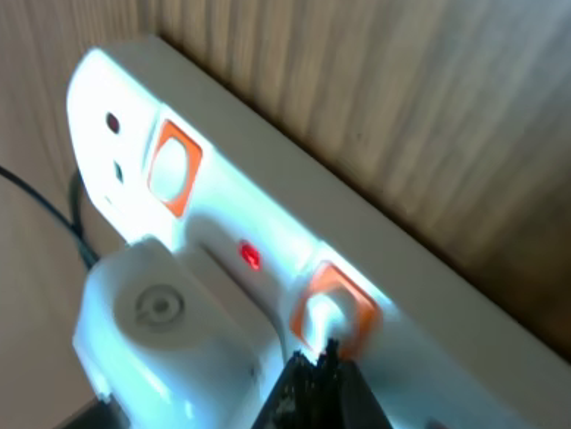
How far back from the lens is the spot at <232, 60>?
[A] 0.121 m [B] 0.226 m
A
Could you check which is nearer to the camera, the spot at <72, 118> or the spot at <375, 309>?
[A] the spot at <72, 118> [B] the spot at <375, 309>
B
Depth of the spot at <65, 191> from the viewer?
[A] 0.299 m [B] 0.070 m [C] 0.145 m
A
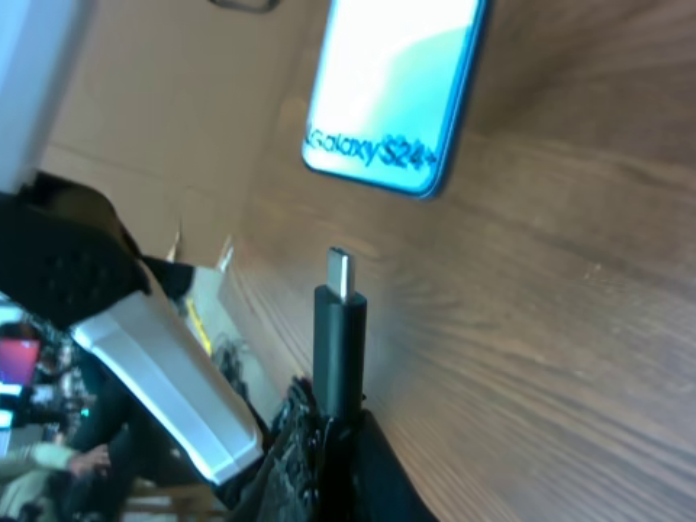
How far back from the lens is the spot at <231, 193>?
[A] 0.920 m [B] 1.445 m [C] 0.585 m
A
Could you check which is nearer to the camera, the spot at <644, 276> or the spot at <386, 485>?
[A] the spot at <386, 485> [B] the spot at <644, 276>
A
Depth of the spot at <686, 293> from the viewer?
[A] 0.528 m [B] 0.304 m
B
